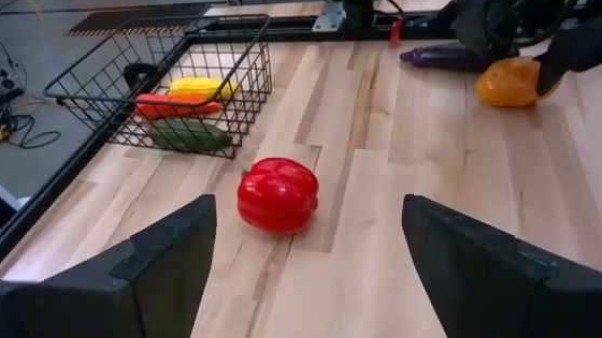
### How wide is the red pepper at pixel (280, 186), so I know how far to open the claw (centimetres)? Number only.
8.2

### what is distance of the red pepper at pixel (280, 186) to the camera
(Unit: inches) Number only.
14.0

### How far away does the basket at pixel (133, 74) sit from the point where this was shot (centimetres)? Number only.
67.9

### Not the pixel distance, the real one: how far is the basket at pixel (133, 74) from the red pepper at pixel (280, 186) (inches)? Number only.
18.4

